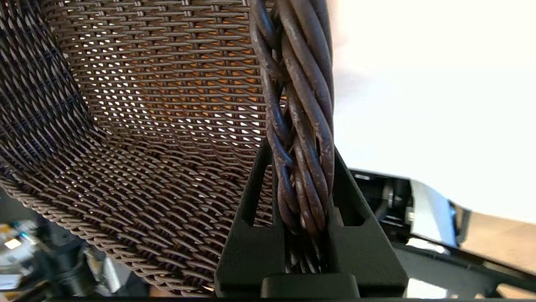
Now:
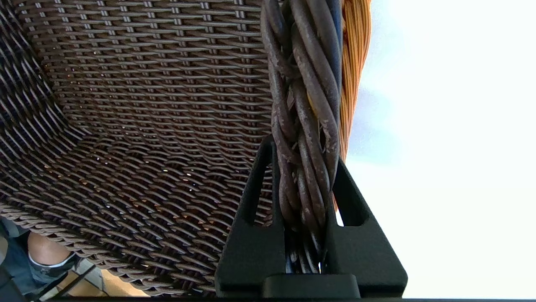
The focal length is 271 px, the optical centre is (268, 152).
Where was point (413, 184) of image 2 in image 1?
[449, 62]
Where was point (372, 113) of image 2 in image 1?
[387, 17]
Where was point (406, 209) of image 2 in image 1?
[453, 91]
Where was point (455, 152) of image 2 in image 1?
[473, 12]
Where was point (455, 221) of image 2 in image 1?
[509, 81]
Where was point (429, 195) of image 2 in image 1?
[468, 66]
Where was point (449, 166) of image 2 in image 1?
[474, 27]
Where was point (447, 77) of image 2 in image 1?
out of view
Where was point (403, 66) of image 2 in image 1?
out of view
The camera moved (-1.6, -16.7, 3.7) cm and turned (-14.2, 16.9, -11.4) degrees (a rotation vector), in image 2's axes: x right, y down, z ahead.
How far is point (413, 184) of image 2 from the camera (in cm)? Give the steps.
In image 1: (449, 62)
Lens distortion: small
Without the rotation = (449, 62) rotated by (14.2, -16.9, 11.4) degrees = (380, 30)
Disparity in y = 30 - 184 = -154 px
Pixels from centre = 30 - 152 = -122 px
Depth = (focal length · move down - pixels from centre · move ahead) / disparity = (271 · (-16.7) - (-122) · 3.7) / (-154) = (-4525.7 - (-451.4)) / (-154) = -4074.3 / (-154) = 26.5 cm
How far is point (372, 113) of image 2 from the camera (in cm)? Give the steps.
In image 1: (387, 17)
Lens distortion: small
Without the rotation = (387, 17) rotated by (14.2, -16.9, 11.4) degrees = (343, -39)
Disparity in y = -39 - 113 = -152 px
Pixels from centre = -39 - 152 = -191 px
Depth = (focal length · move down - pixels from centre · move ahead) / disparity = (271 · (-16.7) - (-191) · 3.7) / (-152) = (-4525.7 - (-706.7)) / (-152) = -3819 / (-152) = 25.1 cm
